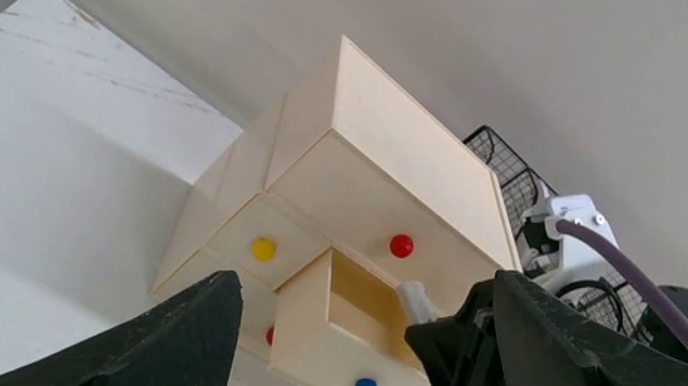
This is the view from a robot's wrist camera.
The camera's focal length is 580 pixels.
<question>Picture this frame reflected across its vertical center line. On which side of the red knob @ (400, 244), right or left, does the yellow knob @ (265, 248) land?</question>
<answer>Right</answer>
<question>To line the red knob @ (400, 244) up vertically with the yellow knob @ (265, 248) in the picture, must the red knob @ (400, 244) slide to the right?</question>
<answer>No</answer>
